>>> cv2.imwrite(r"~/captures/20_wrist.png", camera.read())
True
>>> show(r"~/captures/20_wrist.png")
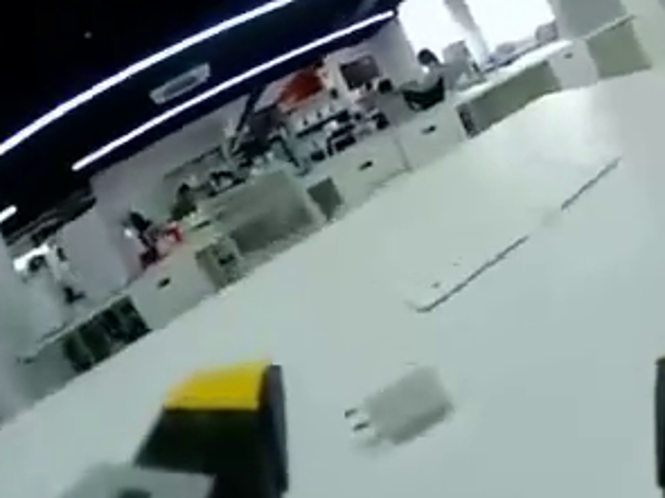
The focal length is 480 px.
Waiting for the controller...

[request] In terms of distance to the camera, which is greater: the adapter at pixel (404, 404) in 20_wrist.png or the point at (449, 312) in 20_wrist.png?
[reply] The point at (449, 312) in 20_wrist.png.
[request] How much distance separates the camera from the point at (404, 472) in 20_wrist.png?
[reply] 0.255 metres.
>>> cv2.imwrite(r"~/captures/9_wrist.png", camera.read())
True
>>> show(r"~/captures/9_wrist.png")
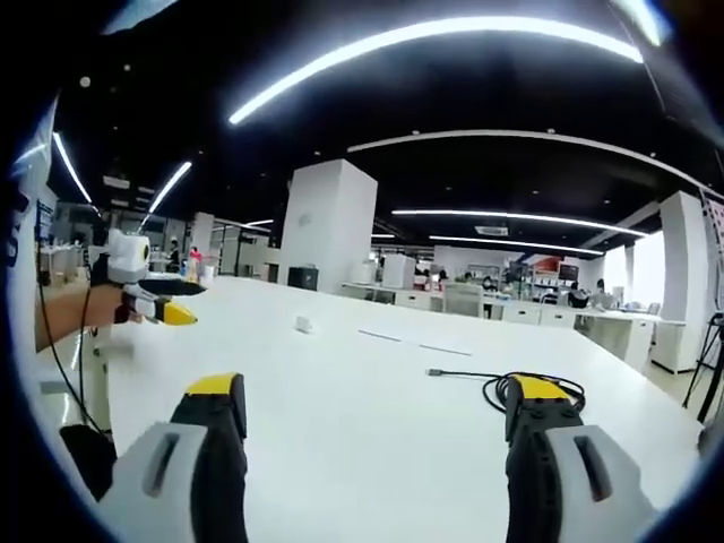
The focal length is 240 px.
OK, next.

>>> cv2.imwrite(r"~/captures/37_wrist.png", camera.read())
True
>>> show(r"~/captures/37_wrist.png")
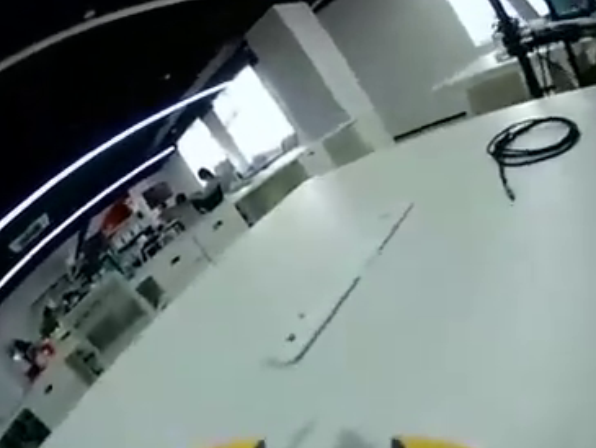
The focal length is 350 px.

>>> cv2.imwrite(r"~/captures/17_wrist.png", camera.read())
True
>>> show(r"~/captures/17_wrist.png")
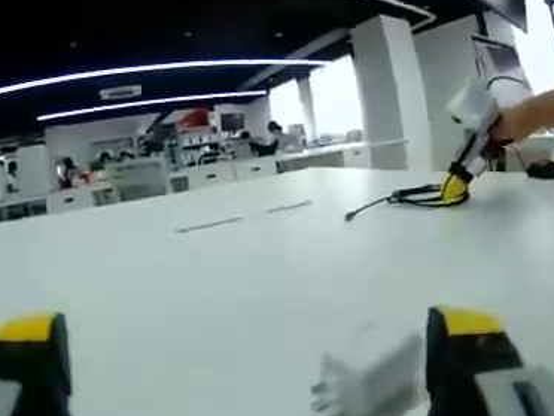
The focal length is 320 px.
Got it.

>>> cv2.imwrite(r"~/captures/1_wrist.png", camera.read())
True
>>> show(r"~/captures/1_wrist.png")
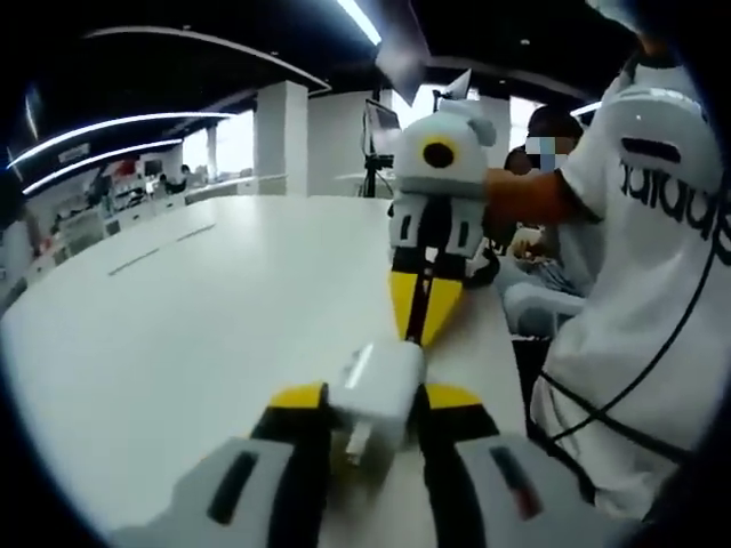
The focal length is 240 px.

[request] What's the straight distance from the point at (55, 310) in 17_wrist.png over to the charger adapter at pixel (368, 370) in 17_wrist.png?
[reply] 0.306 metres.
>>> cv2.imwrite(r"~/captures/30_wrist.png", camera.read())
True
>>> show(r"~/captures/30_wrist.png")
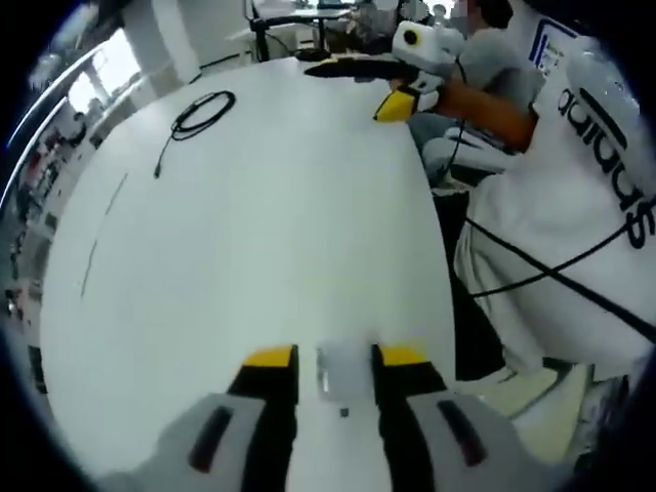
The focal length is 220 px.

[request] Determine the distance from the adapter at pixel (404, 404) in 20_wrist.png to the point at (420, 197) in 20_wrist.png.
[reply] 0.615 metres.
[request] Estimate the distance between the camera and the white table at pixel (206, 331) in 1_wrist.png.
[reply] 0.164 metres.
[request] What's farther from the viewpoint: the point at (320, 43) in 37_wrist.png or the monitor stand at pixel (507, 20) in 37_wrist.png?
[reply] The point at (320, 43) in 37_wrist.png.
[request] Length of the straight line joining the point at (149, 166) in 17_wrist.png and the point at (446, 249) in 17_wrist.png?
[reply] 2.063 metres.
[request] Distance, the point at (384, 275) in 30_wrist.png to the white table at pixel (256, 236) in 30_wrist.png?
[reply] 0.134 metres.
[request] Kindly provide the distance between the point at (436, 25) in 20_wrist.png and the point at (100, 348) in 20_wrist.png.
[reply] 4.855 metres.
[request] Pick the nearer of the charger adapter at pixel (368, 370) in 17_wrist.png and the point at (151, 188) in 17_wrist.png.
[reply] The charger adapter at pixel (368, 370) in 17_wrist.png.
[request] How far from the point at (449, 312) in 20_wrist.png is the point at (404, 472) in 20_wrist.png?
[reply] 0.178 metres.
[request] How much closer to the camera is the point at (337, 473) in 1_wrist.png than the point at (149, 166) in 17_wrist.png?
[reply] 1.968 metres.
